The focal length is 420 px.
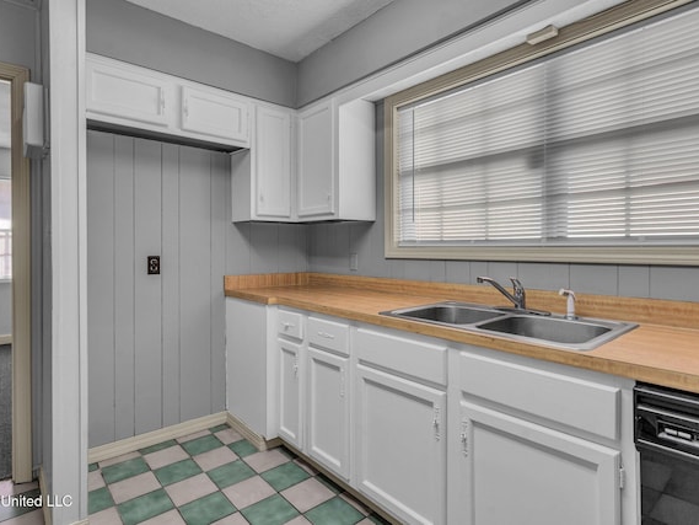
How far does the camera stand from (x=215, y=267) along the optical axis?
2.88 meters

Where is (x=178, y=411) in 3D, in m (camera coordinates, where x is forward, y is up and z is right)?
(2.73, -0.97, -1.11)

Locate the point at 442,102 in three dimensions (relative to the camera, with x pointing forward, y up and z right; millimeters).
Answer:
(2394, 923, 541)

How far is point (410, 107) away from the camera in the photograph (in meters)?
2.57

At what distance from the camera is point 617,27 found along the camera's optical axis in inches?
65.7

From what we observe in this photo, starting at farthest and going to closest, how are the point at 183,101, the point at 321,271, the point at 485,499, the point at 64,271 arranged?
the point at 321,271
the point at 183,101
the point at 64,271
the point at 485,499

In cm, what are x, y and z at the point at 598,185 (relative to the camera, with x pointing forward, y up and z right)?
(178, 33, 108)

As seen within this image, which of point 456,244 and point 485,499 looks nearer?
point 485,499

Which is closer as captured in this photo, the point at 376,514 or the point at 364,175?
the point at 376,514

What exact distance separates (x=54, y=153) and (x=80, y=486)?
1.38 metres

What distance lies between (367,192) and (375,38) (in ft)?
2.99

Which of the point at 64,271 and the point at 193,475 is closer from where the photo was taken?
the point at 64,271

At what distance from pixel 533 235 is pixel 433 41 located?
1118mm

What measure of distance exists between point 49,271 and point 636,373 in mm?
2137

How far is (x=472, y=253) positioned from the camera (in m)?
2.20

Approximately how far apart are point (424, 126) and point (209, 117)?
4.38 feet

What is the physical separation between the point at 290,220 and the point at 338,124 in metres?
0.76

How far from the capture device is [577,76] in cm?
182

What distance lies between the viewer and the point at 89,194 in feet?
7.82

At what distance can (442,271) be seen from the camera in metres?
2.36

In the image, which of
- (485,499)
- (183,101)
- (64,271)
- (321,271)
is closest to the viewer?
(485,499)

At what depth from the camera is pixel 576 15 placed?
1.70 m

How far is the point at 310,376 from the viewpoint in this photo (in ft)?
7.25
